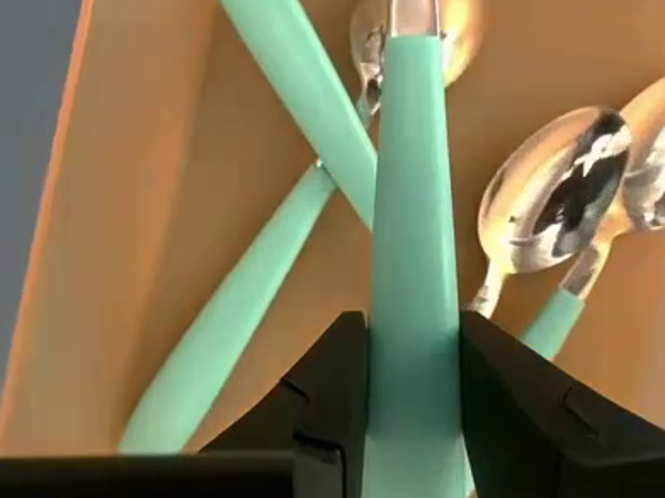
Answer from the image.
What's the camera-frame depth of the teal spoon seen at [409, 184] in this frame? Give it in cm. 10.7 cm.
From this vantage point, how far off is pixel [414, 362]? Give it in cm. 9.6 cm.
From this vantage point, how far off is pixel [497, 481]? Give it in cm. 8.2 cm.
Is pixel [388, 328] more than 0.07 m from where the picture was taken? Yes.
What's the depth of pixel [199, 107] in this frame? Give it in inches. 7.2 in.
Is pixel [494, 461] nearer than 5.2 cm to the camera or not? No.
